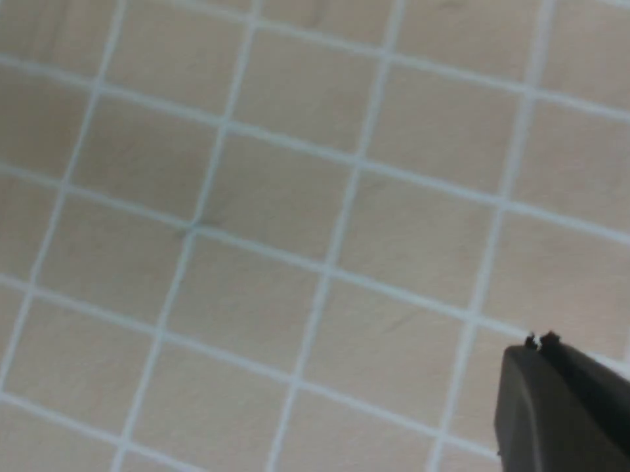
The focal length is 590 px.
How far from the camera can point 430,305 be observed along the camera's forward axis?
0.649 ft

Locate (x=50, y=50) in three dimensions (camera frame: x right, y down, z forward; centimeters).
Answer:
(-10.0, -7.1, 22.6)

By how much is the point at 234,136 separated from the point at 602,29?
0.13 m

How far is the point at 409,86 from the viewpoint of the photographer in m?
0.21

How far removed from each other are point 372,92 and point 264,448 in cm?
12.8

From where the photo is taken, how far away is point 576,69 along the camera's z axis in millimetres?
207

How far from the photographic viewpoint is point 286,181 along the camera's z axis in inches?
8.25

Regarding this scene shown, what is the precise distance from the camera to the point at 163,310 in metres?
0.21

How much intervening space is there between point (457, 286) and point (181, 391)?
100mm

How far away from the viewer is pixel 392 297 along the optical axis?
0.20 meters

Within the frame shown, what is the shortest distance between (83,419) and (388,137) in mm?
144

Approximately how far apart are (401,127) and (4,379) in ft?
0.54

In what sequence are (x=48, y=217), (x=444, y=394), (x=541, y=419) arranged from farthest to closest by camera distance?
(x=48, y=217) → (x=444, y=394) → (x=541, y=419)

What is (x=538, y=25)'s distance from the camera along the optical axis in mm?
211

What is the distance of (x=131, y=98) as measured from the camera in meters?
0.22

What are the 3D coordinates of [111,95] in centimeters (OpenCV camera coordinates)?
(-7.5, -5.2, 22.1)

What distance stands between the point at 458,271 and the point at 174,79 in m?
0.12

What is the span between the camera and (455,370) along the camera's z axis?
19.4 centimetres

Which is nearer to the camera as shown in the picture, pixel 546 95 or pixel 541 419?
pixel 541 419

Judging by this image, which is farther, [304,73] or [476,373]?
[304,73]

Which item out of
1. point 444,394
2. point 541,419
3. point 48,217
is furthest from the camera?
point 48,217

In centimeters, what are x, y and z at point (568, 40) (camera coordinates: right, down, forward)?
(8.7, -6.7, 20.9)
